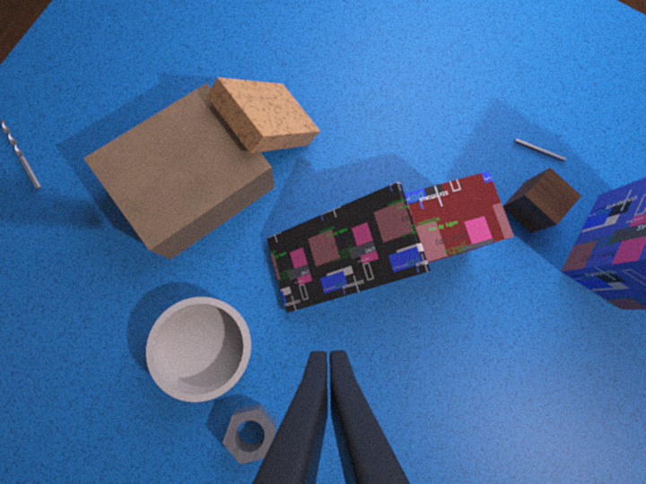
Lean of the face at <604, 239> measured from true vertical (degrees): 0
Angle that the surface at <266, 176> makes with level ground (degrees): 89
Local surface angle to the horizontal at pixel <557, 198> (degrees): 0
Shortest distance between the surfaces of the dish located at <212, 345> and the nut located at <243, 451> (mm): 17
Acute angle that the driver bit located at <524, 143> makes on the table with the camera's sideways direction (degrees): 21
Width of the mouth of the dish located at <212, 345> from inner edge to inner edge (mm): 61
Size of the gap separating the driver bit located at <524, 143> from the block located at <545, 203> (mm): 30
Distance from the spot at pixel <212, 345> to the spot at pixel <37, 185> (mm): 184
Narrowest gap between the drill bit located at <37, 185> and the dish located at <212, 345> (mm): 143
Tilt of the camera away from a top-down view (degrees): 11
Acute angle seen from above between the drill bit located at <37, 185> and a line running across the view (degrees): 57
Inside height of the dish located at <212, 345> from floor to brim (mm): 18
